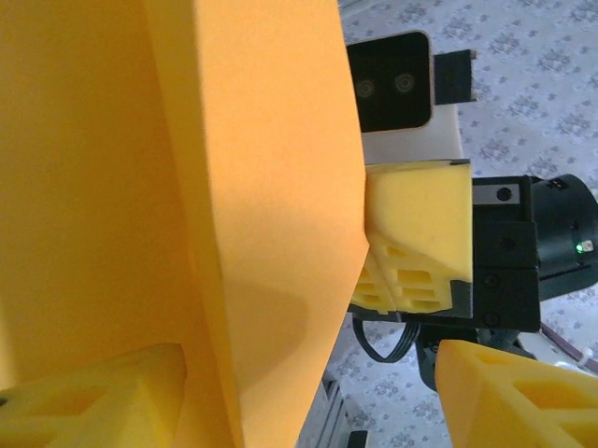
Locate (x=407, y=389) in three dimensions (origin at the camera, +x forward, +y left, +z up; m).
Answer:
(0.725, -0.207, -0.329)

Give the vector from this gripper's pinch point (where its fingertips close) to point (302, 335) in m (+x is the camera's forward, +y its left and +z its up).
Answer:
(-0.004, 0.002, 0.008)

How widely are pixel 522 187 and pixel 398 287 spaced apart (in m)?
0.084

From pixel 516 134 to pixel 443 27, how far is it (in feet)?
0.771

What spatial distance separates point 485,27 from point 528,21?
0.065 m

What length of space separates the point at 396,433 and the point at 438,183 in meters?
0.788

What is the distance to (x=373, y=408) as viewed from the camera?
0.749 meters

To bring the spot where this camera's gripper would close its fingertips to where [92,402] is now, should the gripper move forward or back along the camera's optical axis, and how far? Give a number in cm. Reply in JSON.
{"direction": "back", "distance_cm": 2.3}

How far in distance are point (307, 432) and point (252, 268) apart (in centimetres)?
59.1

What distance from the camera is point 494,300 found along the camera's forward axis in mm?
144

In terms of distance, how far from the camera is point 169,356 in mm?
84

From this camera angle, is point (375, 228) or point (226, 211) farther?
point (375, 228)

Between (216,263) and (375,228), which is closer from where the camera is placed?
(216,263)

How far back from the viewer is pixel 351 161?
0.271ft

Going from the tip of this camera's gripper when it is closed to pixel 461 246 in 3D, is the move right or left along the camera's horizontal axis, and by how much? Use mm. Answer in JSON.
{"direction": "right", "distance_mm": 41}

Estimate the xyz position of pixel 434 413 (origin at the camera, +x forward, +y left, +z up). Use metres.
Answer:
(0.711, -0.257, -0.369)

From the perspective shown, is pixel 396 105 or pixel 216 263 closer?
pixel 216 263

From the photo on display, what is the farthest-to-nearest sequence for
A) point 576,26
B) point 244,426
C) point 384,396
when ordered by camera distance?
point 384,396 > point 576,26 > point 244,426

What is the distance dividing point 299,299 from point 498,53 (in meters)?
0.712

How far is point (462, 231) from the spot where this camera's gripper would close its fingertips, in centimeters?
5.4

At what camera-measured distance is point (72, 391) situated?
0.070 metres

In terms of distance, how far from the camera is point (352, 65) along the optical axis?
0.565ft

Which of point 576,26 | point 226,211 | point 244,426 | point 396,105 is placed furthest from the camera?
point 576,26

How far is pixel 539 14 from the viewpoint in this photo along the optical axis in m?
0.595

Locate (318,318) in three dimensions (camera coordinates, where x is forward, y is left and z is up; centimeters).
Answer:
(9.1, -0.4, -2.3)

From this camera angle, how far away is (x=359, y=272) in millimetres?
96

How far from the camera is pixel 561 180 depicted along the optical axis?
0.214 metres
